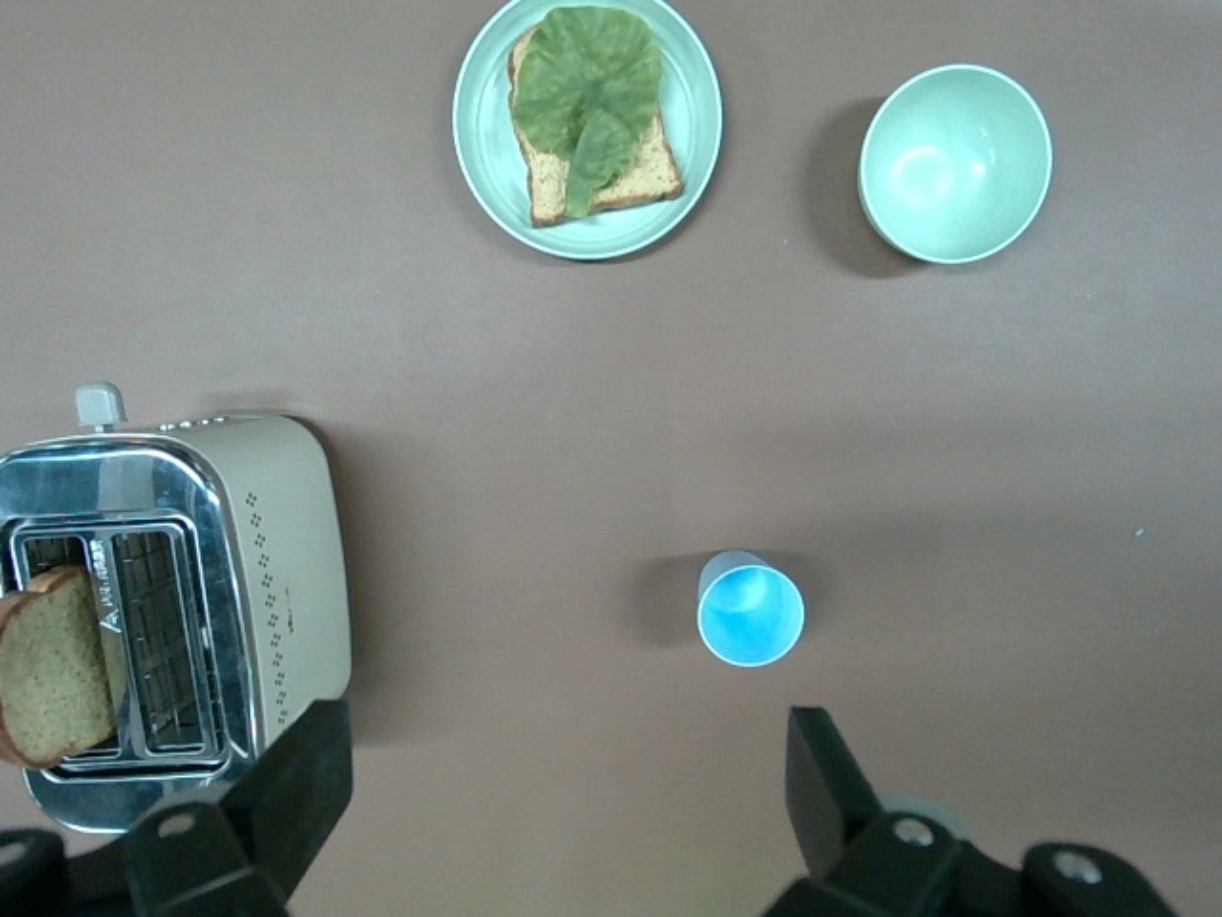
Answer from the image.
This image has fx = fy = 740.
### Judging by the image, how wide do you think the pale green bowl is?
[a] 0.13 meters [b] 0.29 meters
[a] 0.13 meters

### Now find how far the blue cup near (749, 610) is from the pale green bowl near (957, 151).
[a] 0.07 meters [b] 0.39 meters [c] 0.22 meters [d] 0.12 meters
[b] 0.39 meters

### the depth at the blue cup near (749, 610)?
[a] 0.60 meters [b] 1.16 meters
[a] 0.60 meters

